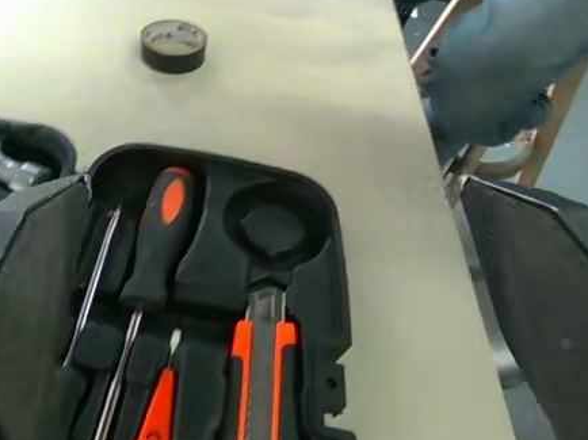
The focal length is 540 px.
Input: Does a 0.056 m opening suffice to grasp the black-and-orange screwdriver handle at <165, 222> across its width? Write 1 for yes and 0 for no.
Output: 1
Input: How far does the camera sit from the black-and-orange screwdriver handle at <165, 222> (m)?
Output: 0.27 m.
